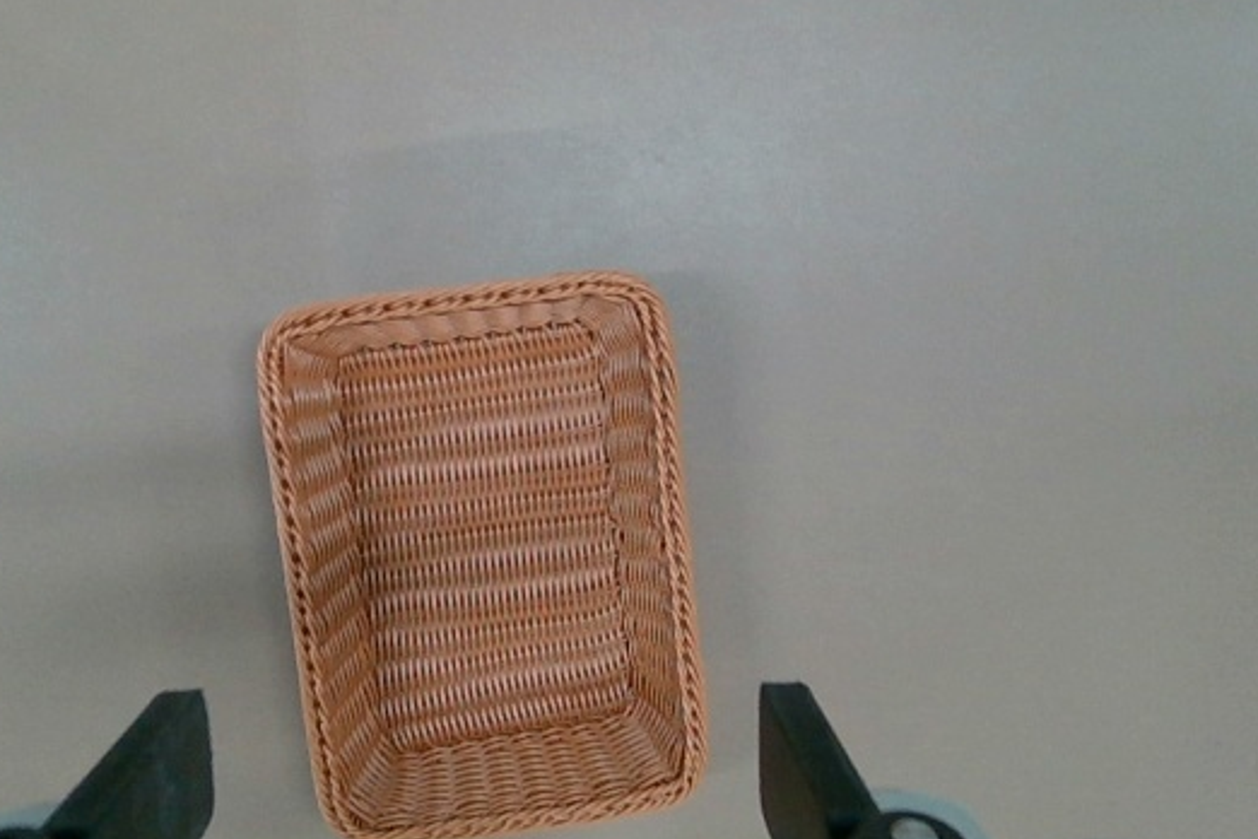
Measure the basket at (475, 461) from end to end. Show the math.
True span: about 33.6 cm
Endpoints: (456, 290), (518, 829)
Span in pixels = sqrt((518 - 456)^2 + (829 - 290)^2) = 543 px
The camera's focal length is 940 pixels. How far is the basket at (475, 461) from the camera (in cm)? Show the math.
Depth = focal length * true span / span in pixels = 940 * 33.6 / 543 = 58.2 cm
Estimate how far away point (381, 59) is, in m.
0.586
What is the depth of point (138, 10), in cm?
57.6
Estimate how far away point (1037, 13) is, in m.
0.602
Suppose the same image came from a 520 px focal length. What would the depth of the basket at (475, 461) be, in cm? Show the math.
Depth = focal length * true span / span in pixels = 520 * 33.6 / 543 = 32.2 cm
